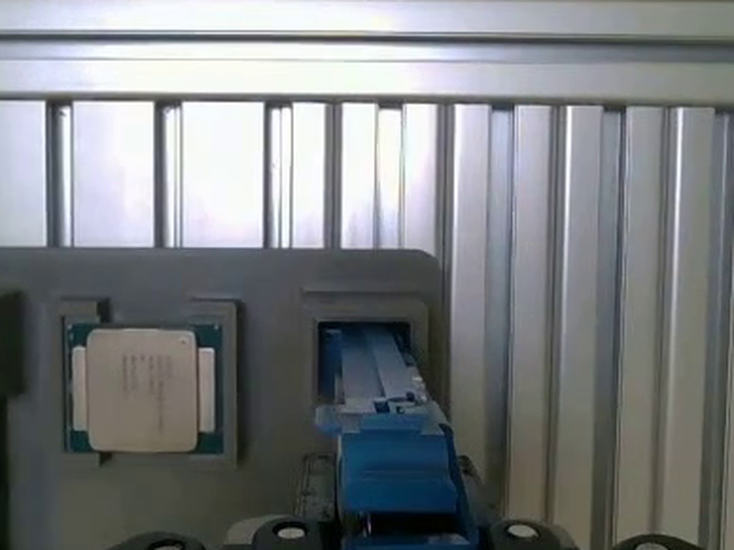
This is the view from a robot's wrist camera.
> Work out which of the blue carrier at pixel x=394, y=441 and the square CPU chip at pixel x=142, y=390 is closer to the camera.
The blue carrier
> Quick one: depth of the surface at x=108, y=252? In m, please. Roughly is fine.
0.26 metres
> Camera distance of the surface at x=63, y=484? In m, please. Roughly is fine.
0.26 metres
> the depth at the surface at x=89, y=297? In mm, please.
257 millimetres
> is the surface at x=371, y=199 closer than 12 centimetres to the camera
No
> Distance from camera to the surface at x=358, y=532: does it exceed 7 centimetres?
Yes
